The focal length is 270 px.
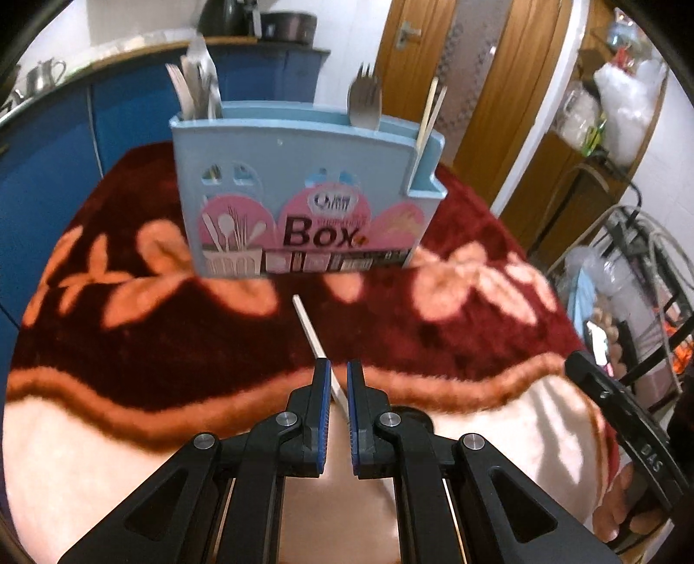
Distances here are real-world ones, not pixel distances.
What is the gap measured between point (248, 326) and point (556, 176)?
121.2 centimetres

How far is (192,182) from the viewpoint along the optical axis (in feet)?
0.416

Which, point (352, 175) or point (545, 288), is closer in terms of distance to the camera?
point (352, 175)

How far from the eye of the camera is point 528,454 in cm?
13.1

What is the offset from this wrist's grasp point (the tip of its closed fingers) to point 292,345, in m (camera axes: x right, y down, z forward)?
(-0.029, -0.006, 0.029)

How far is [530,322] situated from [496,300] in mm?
44

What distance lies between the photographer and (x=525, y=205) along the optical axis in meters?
1.001

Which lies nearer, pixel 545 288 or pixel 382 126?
pixel 382 126

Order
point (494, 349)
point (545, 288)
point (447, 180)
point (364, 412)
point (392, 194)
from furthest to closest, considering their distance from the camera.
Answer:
point (447, 180) > point (545, 288) > point (494, 349) > point (392, 194) > point (364, 412)

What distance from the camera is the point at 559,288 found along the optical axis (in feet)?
1.349

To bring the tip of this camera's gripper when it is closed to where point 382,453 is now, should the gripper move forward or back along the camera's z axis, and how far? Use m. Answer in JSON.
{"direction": "back", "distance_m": 0.064}

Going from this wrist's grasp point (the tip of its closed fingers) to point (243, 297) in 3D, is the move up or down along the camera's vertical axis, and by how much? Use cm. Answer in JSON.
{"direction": "up", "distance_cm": 3.4}

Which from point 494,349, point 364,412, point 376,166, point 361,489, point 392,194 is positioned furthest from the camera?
point 494,349

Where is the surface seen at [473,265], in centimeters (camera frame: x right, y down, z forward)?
(13.2, -3.1, 24.4)

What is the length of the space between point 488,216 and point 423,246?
5.15 inches

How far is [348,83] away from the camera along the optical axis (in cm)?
109.6

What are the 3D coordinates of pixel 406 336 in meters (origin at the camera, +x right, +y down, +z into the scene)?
(0.045, 0.027, 0.178)

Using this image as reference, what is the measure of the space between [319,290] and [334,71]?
4.874 ft

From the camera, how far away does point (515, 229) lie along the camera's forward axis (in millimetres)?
1076

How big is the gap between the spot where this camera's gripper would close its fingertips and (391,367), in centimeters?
4.5

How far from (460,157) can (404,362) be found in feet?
4.752

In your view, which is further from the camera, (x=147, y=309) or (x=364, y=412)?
(x=147, y=309)

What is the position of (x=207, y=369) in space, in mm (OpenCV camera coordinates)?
(-78, 42, 138)

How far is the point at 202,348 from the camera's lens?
0.145m

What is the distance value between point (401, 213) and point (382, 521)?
193 millimetres

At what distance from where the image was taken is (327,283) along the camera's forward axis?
19.7 centimetres

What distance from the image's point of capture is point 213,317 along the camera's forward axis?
15.9 centimetres
